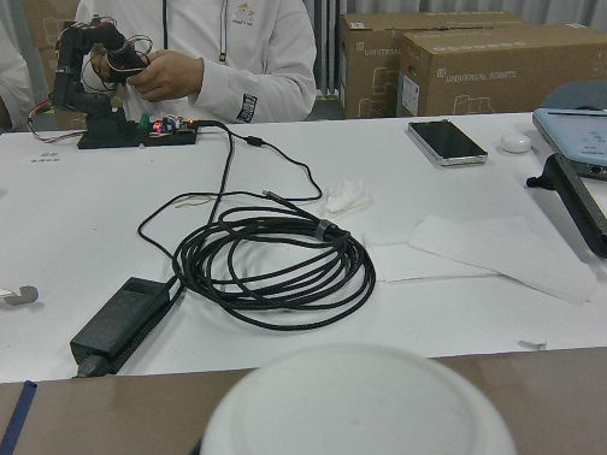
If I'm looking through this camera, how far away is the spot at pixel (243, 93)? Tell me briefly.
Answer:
46.6 inches.
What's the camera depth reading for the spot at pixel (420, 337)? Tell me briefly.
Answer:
I'd estimate 21.9 inches.
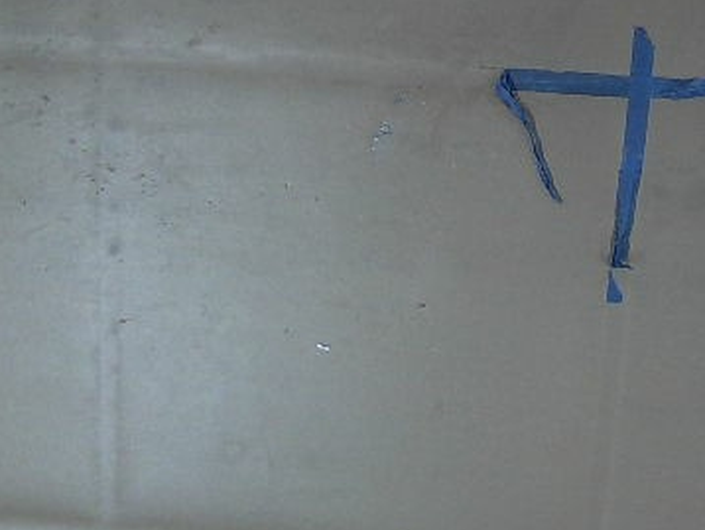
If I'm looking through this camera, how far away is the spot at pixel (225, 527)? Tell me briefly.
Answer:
18.9 inches.
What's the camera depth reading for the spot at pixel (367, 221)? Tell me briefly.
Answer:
I'd estimate 17.3 inches.
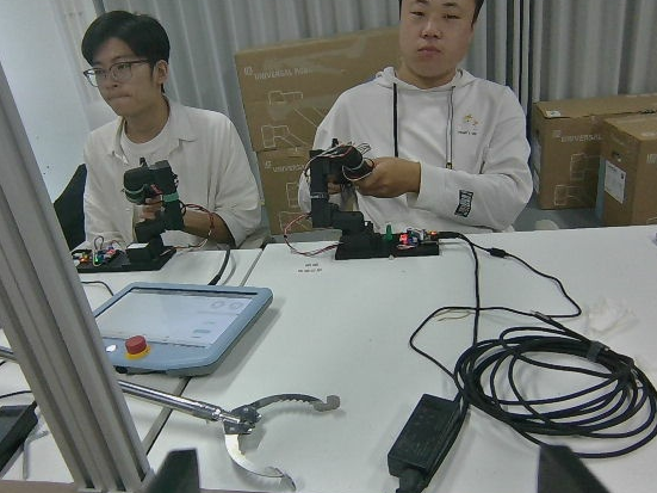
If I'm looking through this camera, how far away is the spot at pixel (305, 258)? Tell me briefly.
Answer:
42.7 inches.
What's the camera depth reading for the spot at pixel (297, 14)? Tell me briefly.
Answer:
I'd estimate 118.7 inches.
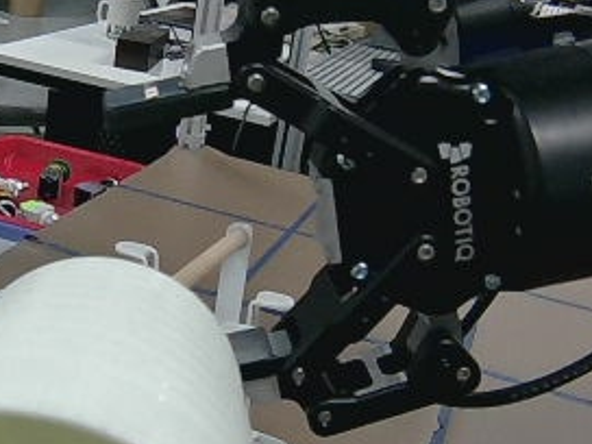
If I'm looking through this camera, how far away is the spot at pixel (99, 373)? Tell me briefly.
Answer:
5.8 inches.
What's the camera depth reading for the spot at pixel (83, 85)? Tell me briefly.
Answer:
I'd estimate 85.8 inches.
